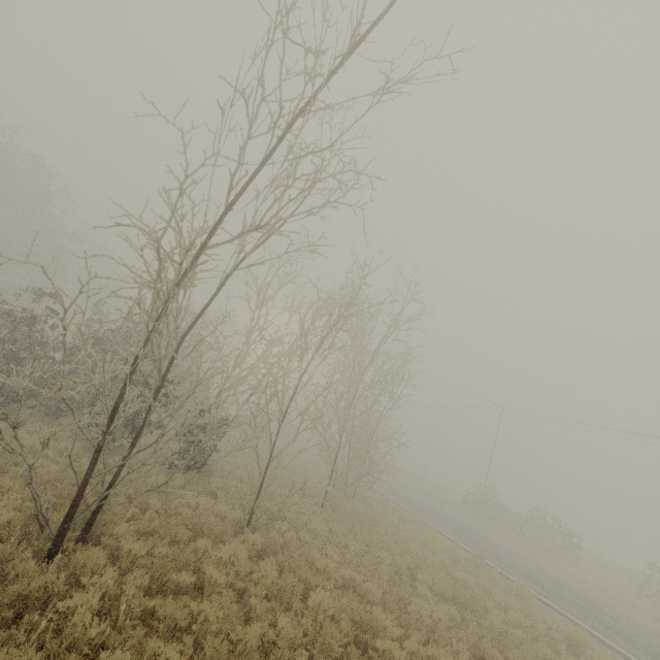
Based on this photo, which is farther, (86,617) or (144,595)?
(144,595)

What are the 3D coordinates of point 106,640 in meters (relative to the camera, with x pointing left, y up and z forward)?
(3.19, -4.44, 4.71)

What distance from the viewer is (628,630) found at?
44.4 ft

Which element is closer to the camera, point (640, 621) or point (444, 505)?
point (640, 621)

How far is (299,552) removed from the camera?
32.4 feet

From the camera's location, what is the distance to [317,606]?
23.4 feet

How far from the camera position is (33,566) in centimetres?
556

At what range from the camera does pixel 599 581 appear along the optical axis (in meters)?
22.9

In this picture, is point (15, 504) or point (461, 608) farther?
point (461, 608)

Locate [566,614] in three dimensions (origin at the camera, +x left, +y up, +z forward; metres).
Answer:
(-9.45, -11.35, 13.18)

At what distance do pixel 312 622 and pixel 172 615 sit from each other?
9.29ft

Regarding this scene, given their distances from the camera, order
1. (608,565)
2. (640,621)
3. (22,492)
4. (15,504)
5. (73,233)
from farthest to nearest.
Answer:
(73,233) > (608,565) > (640,621) > (22,492) > (15,504)

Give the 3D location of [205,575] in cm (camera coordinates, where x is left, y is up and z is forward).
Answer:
(256, -507, 680)

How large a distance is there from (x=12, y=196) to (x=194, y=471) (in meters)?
27.8

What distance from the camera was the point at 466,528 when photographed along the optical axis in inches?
941

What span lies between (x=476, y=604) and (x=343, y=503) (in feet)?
27.2

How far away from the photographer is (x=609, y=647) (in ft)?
37.9

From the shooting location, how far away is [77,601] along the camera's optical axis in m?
4.84

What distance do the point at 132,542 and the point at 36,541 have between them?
70.4 inches

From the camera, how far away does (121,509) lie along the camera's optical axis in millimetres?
8172

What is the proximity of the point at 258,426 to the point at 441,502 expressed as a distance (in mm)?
29328

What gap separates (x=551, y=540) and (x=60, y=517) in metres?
33.3

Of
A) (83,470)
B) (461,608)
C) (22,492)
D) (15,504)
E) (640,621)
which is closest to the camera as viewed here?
(15,504)
